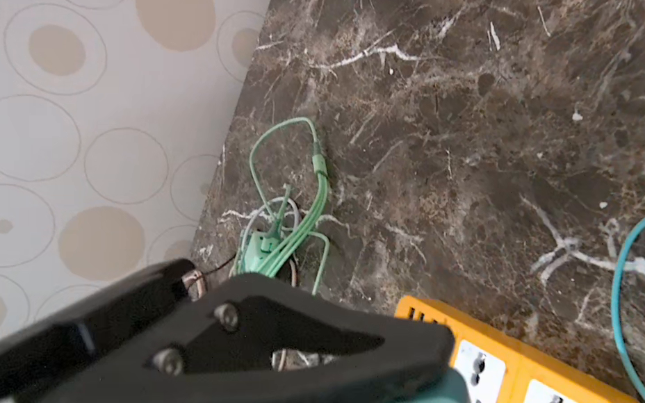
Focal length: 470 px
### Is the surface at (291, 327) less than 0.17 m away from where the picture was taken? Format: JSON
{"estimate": true}

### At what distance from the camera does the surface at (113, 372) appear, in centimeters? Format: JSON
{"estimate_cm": 11.0}

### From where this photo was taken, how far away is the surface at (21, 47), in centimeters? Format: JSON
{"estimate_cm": 68.8}

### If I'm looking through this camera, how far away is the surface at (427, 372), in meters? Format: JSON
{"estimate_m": 0.094}

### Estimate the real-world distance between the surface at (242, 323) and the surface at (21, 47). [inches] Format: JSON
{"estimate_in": 26.8}

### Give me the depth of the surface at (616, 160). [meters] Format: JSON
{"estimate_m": 0.232}

